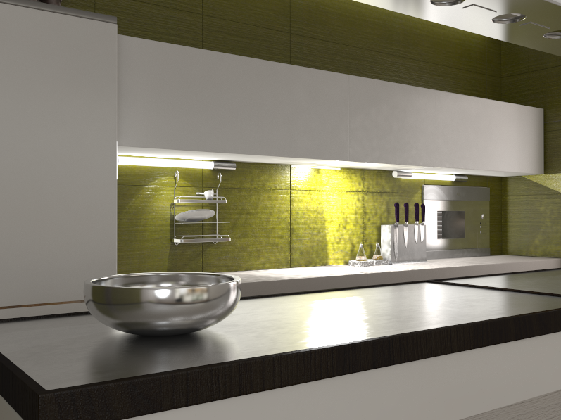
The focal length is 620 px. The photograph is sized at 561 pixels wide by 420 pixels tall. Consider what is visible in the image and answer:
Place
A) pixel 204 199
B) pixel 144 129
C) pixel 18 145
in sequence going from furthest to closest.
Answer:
1. pixel 204 199
2. pixel 144 129
3. pixel 18 145

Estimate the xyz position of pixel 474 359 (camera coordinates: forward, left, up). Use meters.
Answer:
(1.32, -0.41, -0.32)

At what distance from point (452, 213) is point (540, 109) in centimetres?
89

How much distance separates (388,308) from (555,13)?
1.08m

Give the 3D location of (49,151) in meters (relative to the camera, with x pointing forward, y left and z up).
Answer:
(2.13, 0.78, 0.20)

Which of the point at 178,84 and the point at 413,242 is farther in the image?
the point at 413,242

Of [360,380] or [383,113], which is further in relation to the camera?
[383,113]

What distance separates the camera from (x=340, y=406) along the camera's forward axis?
110 centimetres

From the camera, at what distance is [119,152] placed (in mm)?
2647

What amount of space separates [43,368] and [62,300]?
125 centimetres

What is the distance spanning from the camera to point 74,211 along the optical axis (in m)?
2.18

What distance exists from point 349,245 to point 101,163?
1.69 m

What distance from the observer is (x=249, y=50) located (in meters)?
3.15

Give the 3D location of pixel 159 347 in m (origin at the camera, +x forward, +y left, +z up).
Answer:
(1.11, 0.21, -0.24)

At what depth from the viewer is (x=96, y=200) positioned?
7.30ft

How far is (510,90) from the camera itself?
4300mm

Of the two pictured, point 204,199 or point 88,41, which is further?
point 204,199

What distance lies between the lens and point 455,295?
5.97ft

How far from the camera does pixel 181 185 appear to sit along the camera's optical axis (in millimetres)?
2933

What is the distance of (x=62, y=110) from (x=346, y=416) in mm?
1534

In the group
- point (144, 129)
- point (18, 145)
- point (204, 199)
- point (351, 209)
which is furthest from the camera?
point (351, 209)

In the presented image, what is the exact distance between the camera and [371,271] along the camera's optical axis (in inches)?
121

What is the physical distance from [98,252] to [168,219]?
69 cm
